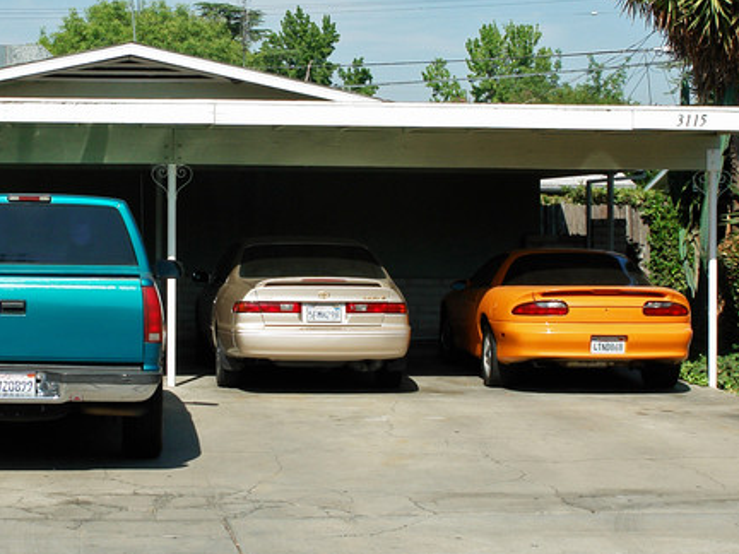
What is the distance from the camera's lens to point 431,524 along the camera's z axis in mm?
8315

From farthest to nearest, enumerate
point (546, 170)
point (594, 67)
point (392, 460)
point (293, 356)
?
point (594, 67) > point (546, 170) > point (293, 356) > point (392, 460)

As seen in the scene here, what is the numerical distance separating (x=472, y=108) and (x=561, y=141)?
78.8 inches

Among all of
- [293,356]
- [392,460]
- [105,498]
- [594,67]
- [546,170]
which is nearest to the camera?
[105,498]

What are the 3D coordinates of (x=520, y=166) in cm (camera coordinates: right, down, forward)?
(164, -121, 1602)

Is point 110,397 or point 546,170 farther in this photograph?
point 546,170

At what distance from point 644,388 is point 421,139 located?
344cm

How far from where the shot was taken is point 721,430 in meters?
12.1

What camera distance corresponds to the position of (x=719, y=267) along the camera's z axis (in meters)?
16.6

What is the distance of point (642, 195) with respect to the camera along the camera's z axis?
21.9m

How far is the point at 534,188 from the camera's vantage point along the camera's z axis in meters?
19.9

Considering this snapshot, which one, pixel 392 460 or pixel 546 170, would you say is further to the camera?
pixel 546 170

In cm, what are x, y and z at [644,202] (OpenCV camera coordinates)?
(371, -102, 2014)

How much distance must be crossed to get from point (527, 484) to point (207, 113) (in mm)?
5536

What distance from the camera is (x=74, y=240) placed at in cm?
962

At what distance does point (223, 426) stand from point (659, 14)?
8.63 meters

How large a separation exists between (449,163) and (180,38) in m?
62.3

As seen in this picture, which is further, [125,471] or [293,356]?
[293,356]

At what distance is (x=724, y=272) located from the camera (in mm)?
16439

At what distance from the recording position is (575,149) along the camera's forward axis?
52.0 feet

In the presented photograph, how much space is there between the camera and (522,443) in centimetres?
1116

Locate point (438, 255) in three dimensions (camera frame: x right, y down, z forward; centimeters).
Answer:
(92, -29, 1968)

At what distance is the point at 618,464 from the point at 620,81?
7024 cm
